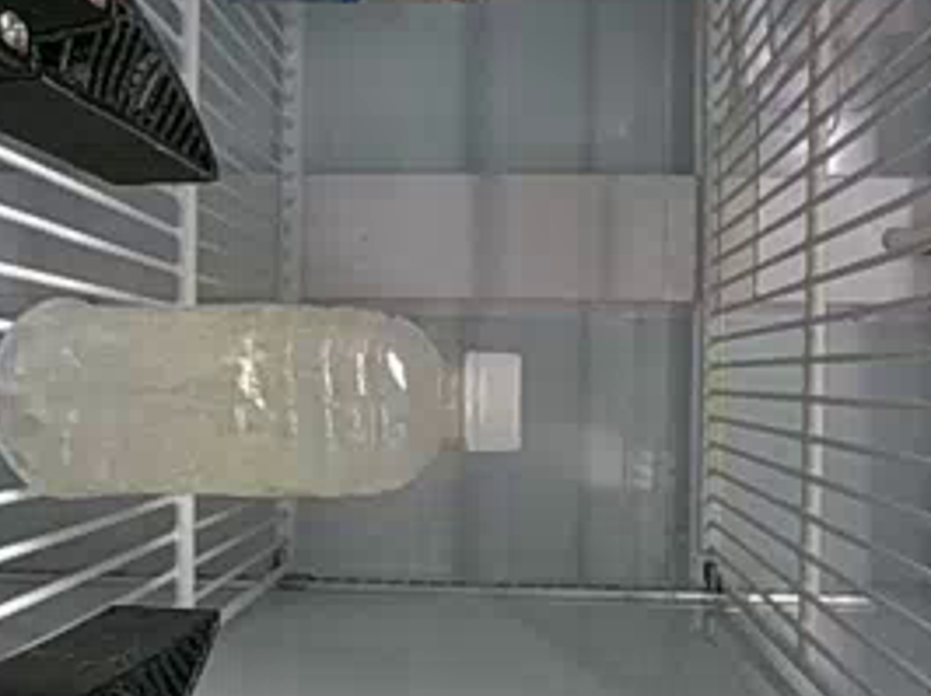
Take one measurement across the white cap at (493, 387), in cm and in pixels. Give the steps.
True size ≈ 2.8 cm
Edge pixels: (493, 354), (493, 449)
Size in pixels = 449 - 354 = 95 px
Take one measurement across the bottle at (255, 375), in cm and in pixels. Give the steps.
True size ≈ 5.6 cm
Edge pixels: (255, 306), (255, 494)
Size in pixels = 494 - 306 = 188 px
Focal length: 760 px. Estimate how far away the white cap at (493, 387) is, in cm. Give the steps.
Depth = focal length × true size / size in pixels = 760 × 2.8 / 95 = 22.4 cm
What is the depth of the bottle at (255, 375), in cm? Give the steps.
Depth = focal length × true size / size in pixels = 760 × 5.6 / 188 = 22.6 cm
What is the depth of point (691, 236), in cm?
49.8
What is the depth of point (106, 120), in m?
0.135
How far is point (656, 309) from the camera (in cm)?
51.3
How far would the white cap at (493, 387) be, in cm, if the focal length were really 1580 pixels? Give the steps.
Depth = focal length × true size / size in pixels = 1580 × 2.8 / 95 = 46.6 cm
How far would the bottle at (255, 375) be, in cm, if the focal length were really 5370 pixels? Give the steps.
Depth = focal length × true size / size in pixels = 5370 × 5.6 / 188 = 160.0 cm
